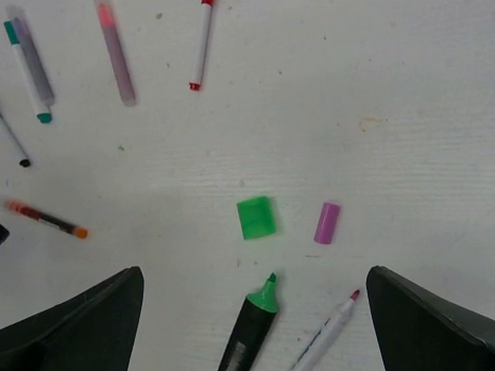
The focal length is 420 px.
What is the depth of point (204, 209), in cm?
35.8
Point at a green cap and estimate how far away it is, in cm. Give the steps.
Position in the image: (255, 215)
Edges: (252, 199), (260, 236)
Apparent span = sqrt((260 - 252)**2 + (236 - 199)**2) = 38 px
Physical span ~ 3.0 cm
Distance from the camera = focal length * physical span / apparent span = 420 * 3.0 / 38 = 33.2 cm
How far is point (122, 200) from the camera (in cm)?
39.2
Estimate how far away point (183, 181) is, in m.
0.37
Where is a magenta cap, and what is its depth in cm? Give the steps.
Position in the image: (330, 209)
Edges: (321, 244), (332, 204)
Apparent span = sqrt((332 - 321)**2 + (244 - 204)**2) = 41 px
Physical span ~ 3.1 cm
Distance from the camera = focal length * physical span / apparent span = 420 * 3.1 / 41 = 31.8 cm
